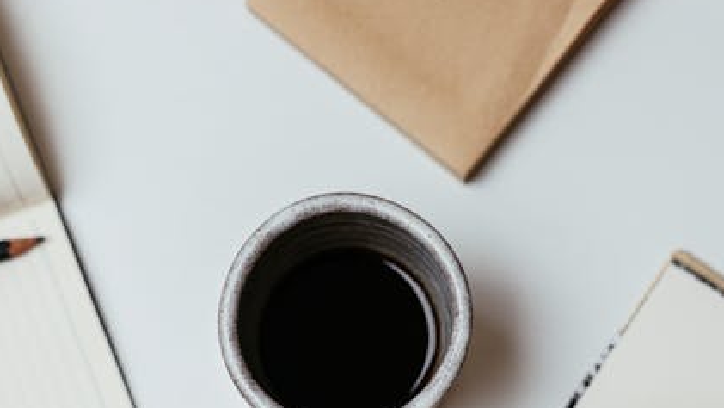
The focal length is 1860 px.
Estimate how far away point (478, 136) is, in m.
0.75
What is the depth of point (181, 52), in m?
0.77
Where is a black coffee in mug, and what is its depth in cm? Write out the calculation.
Pixel: (346, 336)
Endpoints: (260, 370), (430, 303)
Size in pixels = sqrt((430 - 260)**2 + (370 - 303)**2) = 183 px
True size ~ 7.2 cm
Depth = focal length * true size / size in pixels = 1860 * 7.2 / 183 = 73.2 cm
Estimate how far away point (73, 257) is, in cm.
76.0
